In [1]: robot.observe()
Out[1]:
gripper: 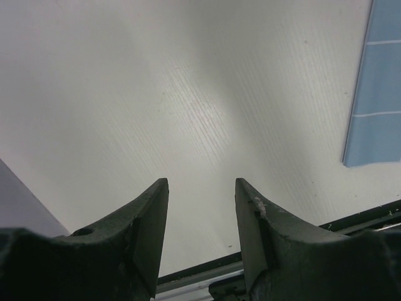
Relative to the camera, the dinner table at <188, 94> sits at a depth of 299 millimetres.
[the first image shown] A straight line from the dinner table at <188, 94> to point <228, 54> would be 66 millimetres long.
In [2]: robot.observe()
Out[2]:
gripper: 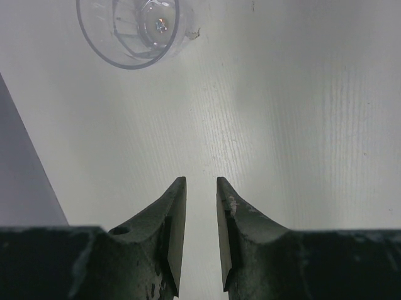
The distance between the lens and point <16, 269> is 31 millimetres.
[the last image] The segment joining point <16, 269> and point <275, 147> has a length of 282 millimetres.
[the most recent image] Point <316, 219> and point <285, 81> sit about 181 millimetres from each other.
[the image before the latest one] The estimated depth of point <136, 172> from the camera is 350 millimetres.
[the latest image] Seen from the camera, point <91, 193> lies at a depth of 370 millimetres.
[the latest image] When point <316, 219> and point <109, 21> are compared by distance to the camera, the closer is point <109, 21>.
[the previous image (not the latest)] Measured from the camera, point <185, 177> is 351 millimetres away.
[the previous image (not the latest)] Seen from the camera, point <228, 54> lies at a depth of 278 millimetres.
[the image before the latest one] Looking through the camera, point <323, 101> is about 298 millimetres away.
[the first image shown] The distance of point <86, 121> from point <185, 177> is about 152 millimetres.
